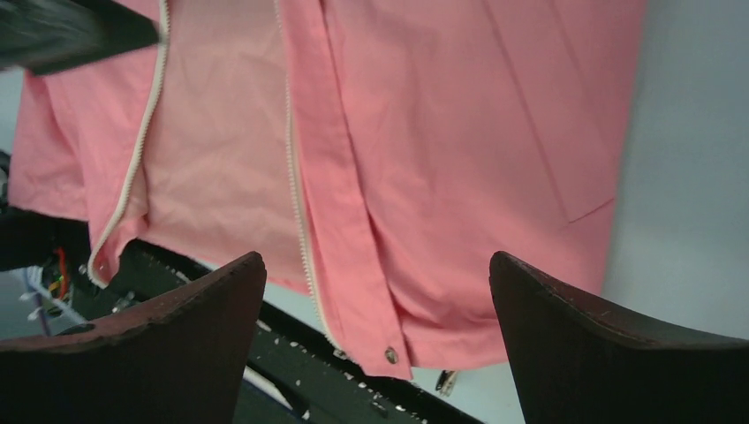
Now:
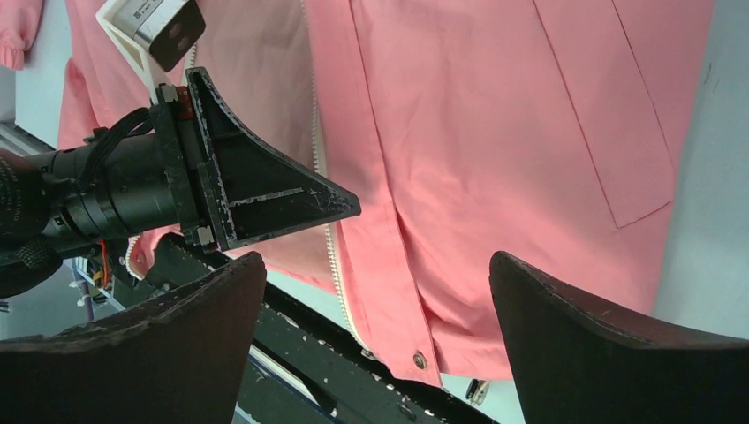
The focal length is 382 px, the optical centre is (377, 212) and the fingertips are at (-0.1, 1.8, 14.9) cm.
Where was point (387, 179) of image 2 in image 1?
[359, 182]
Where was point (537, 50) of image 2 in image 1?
[496, 62]
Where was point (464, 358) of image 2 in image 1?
[433, 350]
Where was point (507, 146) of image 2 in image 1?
[470, 149]
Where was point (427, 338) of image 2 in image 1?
[399, 334]
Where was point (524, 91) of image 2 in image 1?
[484, 99]
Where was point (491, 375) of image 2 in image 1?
[459, 365]
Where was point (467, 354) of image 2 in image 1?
[436, 347]
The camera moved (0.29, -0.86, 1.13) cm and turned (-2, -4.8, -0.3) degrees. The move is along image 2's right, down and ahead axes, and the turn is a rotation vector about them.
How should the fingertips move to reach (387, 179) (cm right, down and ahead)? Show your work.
In image 1: (359, 182)
Lens distortion: small, but the parallax is too slight for a reliable depth
Estimated depth: about 24.9 cm
Right of the camera = (x - centre x) * depth / focal length = (387 - 377) * 24.9 / 382 = 0.7 cm
Down from the camera = (y - centre y) * depth / focal length = (179 - 212) * 24.9 / 382 = -2.2 cm
From the fingertips = (right, down, depth) - fingertips = (0.7, -2.2, 24.9) - (-0.1, 1.8, 14.9) = (0.8, -4.0, 10.0) cm
Between the fingers? no
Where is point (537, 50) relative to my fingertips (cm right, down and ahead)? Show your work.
In image 1: (496, 62)
Lens distortion: small
With the camera's turn undone = (496, 62) rotated by (2, 4.8, 0.3) degrees = (535, 42)
Shift in y = 42 - 50 = -8 px, too small to triangulate
Estimated depth: about 19.9 cm
Right of the camera = (x - centre x) * depth / focal length = (537 - 377) * 19.9 / 382 = 8.3 cm
Down from the camera = (y - centre y) * depth / focal length = (50 - 212) * 19.9 / 382 = -8.4 cm
From the fingertips = (right, down, depth) - fingertips = (8.3, -8.4, 19.9) - (-0.1, 1.8, 14.9) = (8.4, -10.2, 5.0) cm
Between the fingers? no
